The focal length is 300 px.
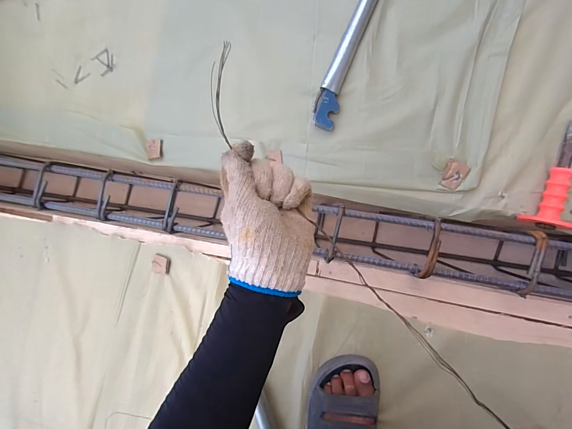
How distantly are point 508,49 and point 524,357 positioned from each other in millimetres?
500

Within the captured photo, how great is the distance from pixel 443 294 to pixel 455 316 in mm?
38

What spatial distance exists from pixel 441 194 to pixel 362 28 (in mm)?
324

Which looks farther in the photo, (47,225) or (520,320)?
(47,225)

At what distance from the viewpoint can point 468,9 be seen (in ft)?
1.683

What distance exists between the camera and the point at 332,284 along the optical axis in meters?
0.543

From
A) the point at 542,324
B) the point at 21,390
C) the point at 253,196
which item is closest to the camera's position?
the point at 253,196

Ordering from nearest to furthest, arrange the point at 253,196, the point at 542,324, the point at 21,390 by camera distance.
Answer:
the point at 253,196
the point at 542,324
the point at 21,390

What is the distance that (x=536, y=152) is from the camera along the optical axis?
50.8 cm

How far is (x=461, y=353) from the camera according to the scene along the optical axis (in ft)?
1.645

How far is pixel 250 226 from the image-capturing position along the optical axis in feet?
0.877

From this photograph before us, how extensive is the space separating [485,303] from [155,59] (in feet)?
2.510

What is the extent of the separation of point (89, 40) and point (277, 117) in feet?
1.439

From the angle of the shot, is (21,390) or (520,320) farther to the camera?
(21,390)

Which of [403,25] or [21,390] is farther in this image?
[21,390]

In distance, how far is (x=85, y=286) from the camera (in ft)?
2.051

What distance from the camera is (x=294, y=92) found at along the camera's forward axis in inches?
22.46

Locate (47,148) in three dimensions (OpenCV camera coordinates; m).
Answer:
(-0.517, -0.144, 0.660)

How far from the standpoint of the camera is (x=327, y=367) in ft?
1.704

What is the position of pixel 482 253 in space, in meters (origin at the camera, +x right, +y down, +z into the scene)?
(0.481, 0.096, 0.746)

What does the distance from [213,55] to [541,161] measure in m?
0.606

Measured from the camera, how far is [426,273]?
469mm

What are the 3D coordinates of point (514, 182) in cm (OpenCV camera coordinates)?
(38.7, -5.4, 51.5)
